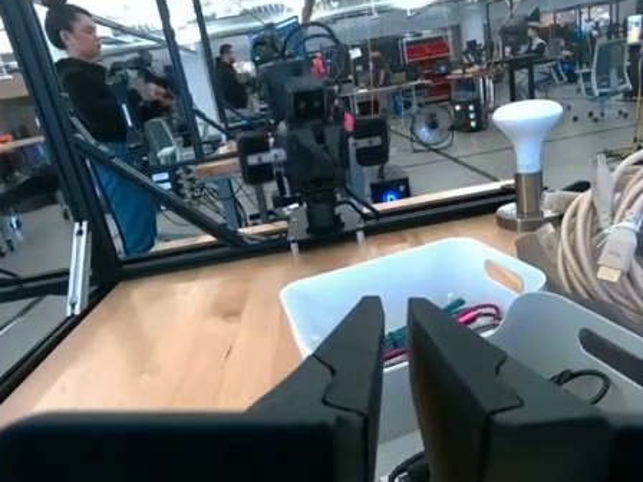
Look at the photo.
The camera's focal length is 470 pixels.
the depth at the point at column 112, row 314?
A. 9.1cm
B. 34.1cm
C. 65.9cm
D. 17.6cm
C
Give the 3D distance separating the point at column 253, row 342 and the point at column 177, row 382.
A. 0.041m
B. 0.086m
B
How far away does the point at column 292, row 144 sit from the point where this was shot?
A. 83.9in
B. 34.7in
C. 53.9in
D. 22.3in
D
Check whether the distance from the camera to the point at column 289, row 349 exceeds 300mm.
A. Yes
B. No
A
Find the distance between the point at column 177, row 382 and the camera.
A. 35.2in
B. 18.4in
B
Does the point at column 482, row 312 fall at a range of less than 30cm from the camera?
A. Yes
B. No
B
